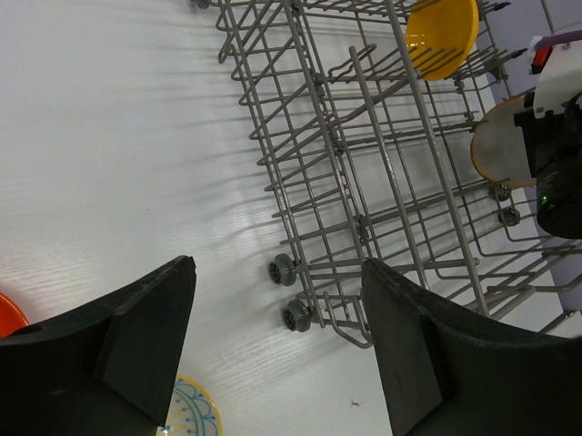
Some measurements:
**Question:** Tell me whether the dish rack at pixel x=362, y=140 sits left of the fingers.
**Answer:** No.

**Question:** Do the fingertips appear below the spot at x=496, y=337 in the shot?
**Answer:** No.

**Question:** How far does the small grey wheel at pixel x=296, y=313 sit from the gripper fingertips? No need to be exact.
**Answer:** It measures 23 centimeters.

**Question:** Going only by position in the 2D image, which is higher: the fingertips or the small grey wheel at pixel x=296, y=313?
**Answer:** In the 2D image, the fingertips appear higher than the small grey wheel at pixel x=296, y=313.

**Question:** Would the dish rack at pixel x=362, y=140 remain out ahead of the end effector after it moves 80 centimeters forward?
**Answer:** No.

